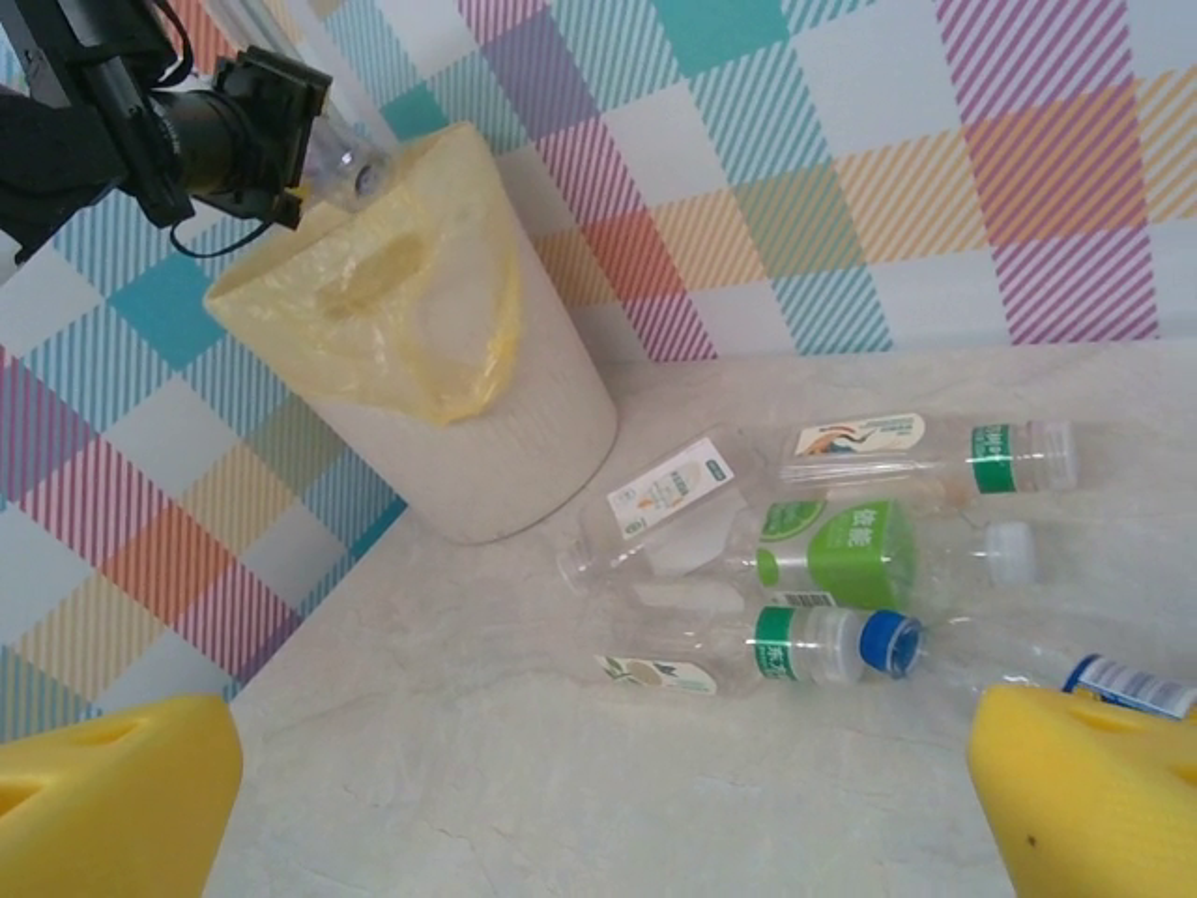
- camera proximity the yellow bag located at (x=384, y=307) vs the white-capped bottle located at (x=917, y=457): The white-capped bottle.
- object width the white-capped bottle located at (x=917, y=457): 5.2 cm.
